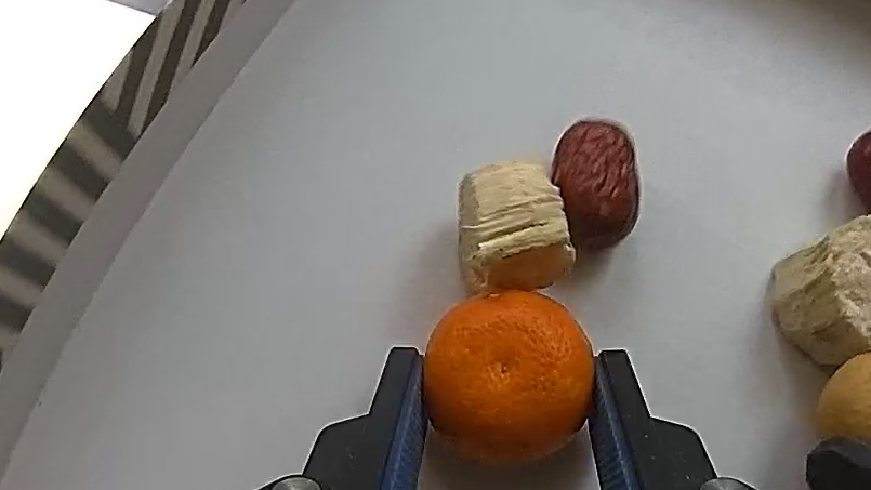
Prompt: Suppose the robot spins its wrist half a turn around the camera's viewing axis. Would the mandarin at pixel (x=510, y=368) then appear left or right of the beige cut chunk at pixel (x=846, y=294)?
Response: Right

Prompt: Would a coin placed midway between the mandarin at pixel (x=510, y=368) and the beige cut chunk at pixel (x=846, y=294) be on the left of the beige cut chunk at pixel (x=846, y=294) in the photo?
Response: Yes

